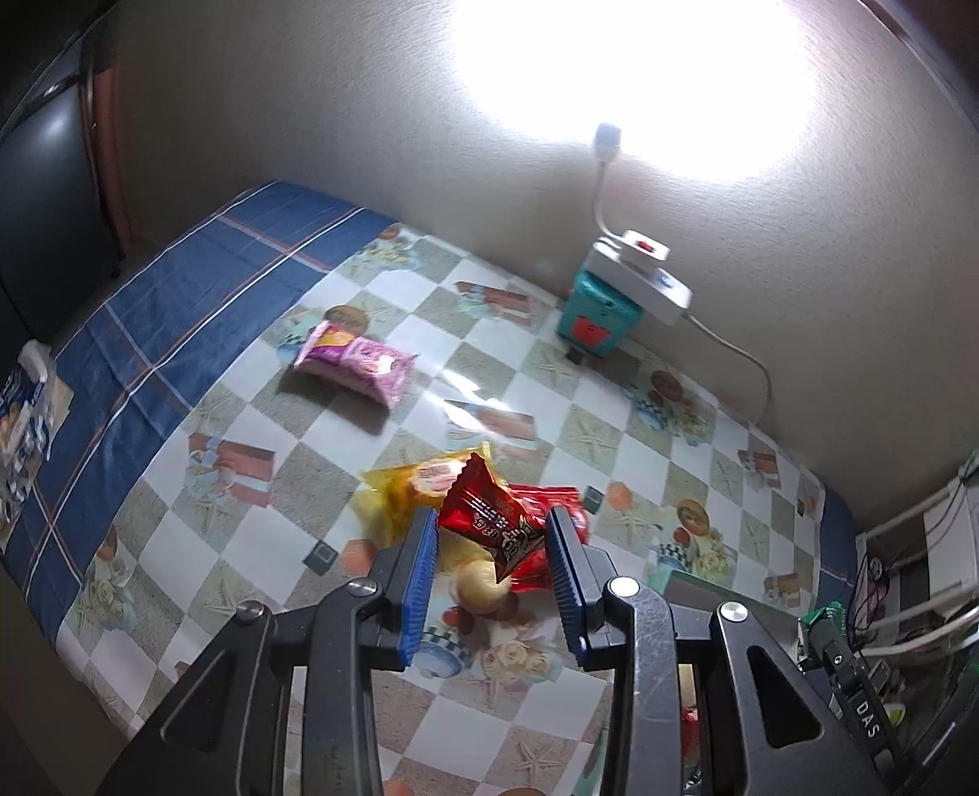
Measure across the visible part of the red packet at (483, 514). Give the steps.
Actual size ≈ 3.4 cm
Edge pixels: (453, 483), (525, 558)
Apparent size = √((525 − 453)² + (558 − 483)²) = 104 px
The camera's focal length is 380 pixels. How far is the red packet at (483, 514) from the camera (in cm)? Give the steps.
Distance = focal length × actual size / apparent size = 380 × 3.4 / 104 = 12.4 cm
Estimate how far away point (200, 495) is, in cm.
24.0
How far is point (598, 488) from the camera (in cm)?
34.5
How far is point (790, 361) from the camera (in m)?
0.372
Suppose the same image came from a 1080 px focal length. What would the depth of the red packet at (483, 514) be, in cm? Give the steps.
Distance = focal length × actual size / apparent size = 1080 × 3.4 / 104 = 35.3 cm
